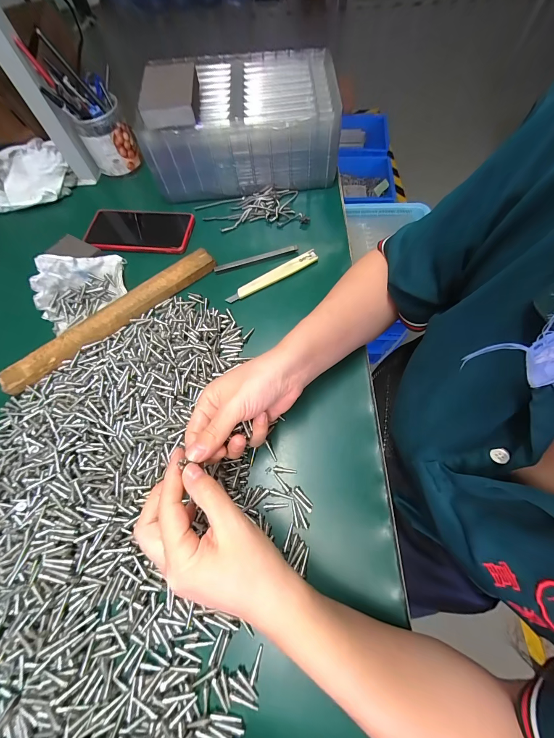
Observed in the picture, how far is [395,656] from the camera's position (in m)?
0.199

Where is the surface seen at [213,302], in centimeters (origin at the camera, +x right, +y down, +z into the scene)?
(-8.7, -9.2, 39.3)

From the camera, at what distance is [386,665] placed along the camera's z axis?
19.0cm

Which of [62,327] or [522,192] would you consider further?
[62,327]

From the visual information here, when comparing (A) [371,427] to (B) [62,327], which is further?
(B) [62,327]

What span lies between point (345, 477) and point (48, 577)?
286mm

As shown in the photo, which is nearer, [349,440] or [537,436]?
[537,436]

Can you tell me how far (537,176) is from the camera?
0.156 m

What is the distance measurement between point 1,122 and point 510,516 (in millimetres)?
1991

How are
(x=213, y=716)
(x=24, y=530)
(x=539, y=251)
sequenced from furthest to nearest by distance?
(x=24, y=530) > (x=213, y=716) > (x=539, y=251)

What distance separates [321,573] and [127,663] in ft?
0.592

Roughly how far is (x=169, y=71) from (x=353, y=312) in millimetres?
418

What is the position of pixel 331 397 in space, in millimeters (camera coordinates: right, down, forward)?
(63, 33, 332)

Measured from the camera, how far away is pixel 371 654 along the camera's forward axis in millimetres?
189

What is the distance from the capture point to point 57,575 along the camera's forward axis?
0.257 m

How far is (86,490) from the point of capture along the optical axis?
287 millimetres

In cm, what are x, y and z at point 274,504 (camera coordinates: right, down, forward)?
(-0.2, 13.6, 28.9)

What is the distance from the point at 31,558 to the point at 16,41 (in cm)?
58.1

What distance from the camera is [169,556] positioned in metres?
0.182

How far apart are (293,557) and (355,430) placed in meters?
0.138

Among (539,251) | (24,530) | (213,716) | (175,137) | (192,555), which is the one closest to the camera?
(539,251)

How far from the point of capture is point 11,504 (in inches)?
11.37

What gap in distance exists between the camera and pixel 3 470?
309 millimetres
